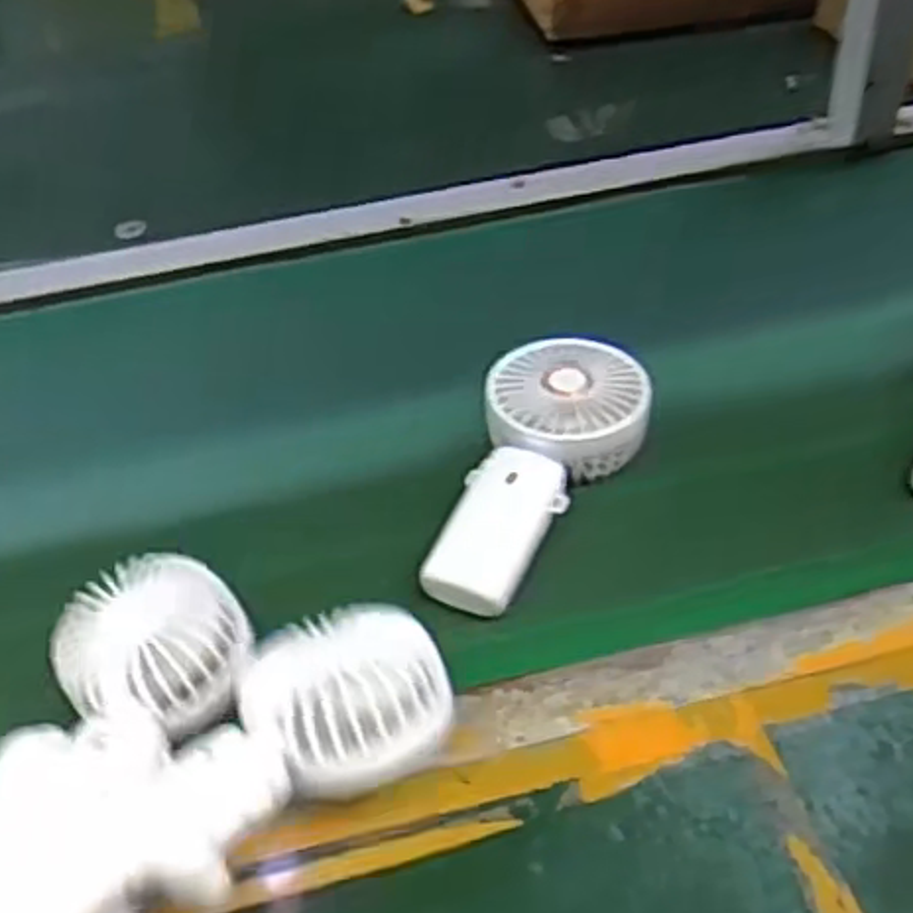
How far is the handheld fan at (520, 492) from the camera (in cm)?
60.5
